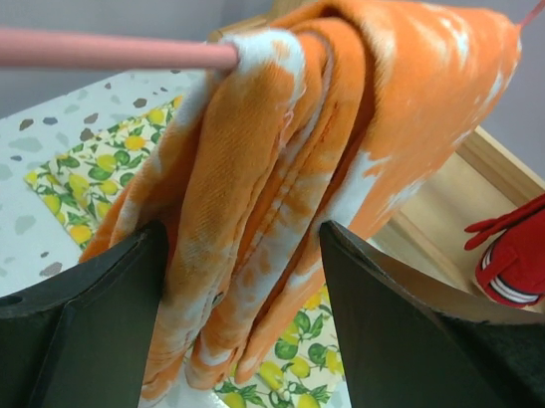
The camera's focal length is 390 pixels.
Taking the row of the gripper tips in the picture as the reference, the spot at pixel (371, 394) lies below it.
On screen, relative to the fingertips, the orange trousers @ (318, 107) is higher.
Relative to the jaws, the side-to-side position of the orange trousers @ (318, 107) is 0.02m to the right.
